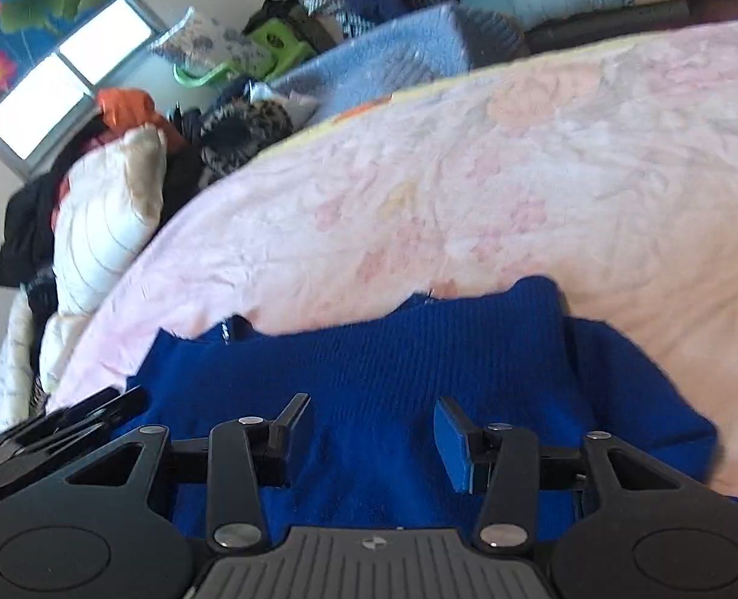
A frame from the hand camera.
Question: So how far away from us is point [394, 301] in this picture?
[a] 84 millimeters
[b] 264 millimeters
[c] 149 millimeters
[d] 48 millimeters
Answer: b

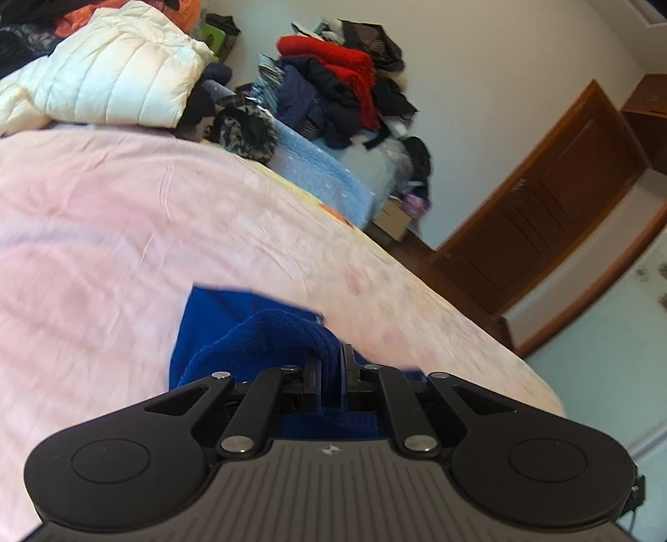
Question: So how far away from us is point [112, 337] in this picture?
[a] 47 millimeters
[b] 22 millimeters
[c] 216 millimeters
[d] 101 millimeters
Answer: c

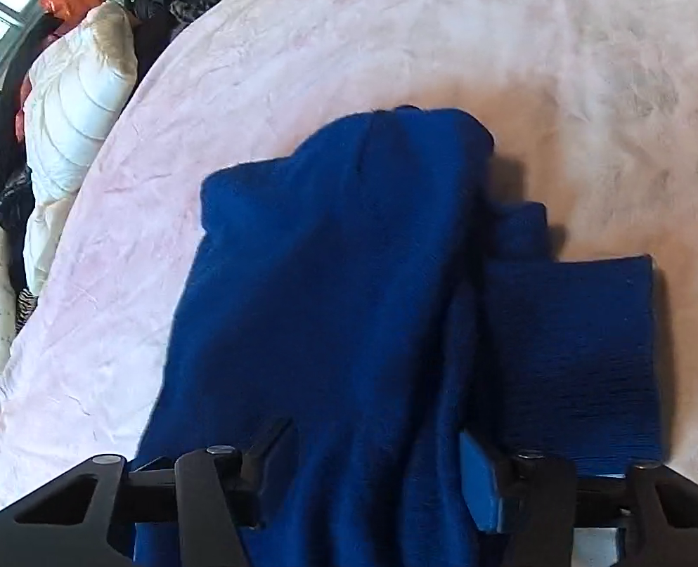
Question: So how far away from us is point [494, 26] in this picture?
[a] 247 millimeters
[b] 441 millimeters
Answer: a

